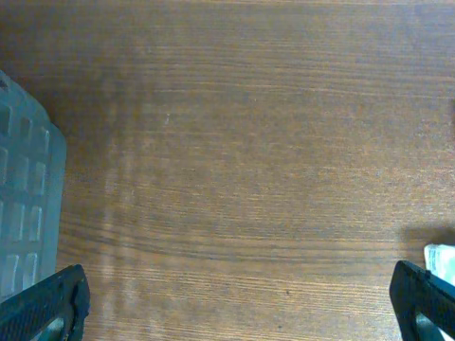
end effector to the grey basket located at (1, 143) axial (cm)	13.1
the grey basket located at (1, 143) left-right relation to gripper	left
